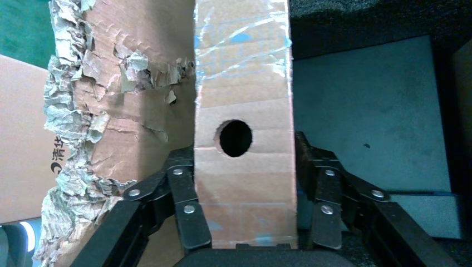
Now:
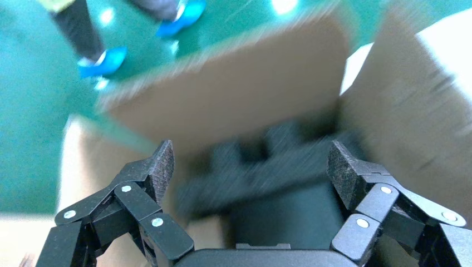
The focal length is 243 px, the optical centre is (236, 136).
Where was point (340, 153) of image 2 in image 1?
on the gripper
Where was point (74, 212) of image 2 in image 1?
on the gripper
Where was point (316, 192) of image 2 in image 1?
[410, 45]
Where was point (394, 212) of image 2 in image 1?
on the gripper
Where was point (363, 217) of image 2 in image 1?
on the gripper
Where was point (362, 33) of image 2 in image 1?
out of view
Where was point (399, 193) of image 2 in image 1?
on the gripper
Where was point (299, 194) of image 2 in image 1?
[383, 47]
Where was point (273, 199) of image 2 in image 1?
[345, 52]
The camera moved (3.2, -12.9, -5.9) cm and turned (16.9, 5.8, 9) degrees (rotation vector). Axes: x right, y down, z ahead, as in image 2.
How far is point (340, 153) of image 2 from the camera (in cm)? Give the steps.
In image 1: it moves with the camera, so can't triangulate
Depth by eye ≈ 14.0 cm
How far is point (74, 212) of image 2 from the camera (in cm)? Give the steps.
In image 1: it moves with the camera, so can't triangulate
Depth by eye ≈ 9.2 cm
